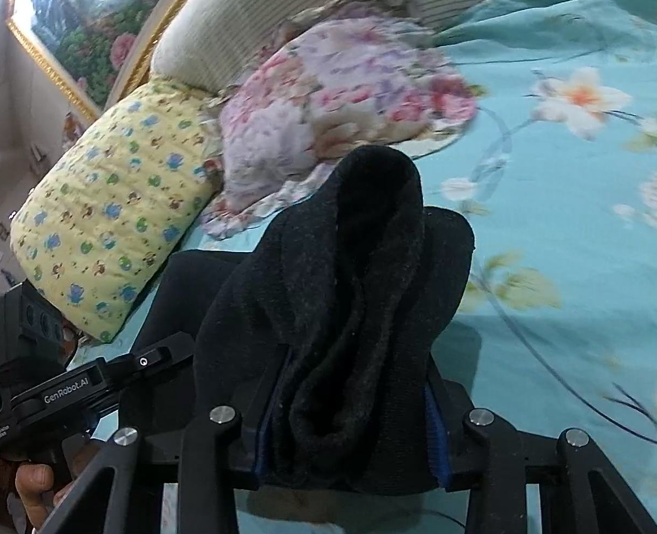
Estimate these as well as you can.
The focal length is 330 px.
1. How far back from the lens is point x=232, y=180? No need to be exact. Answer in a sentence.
Measured from the camera, point x=232, y=180 is 52 cm away.
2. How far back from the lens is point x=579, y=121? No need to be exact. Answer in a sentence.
Measured from the camera, point x=579, y=121 is 22 cm away.
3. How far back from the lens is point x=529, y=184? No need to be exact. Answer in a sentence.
Measured from the camera, point x=529, y=184 is 23 cm away.
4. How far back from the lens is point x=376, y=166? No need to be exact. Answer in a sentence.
Measured from the camera, point x=376, y=166 is 11 cm away.
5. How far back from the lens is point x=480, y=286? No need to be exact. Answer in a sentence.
Measured from the camera, point x=480, y=286 is 21 cm away.
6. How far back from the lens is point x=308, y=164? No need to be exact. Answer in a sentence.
Measured from the camera, point x=308, y=164 is 44 cm away.
